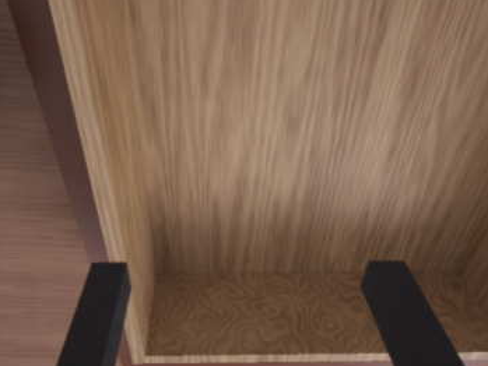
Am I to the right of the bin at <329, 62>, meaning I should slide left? No
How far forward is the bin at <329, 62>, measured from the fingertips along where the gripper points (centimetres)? About 8.5 cm
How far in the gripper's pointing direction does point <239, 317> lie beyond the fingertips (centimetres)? About 5.3 cm
